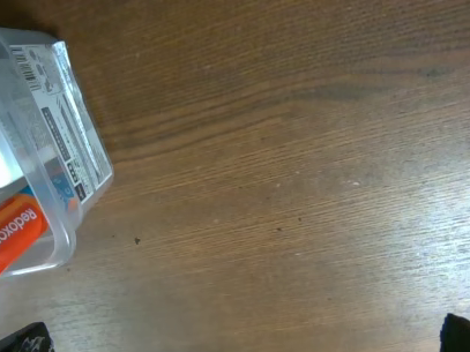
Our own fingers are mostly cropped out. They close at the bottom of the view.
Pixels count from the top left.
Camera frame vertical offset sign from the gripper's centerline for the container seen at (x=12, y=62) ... up
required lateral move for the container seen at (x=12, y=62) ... left
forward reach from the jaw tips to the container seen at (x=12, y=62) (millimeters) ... 126
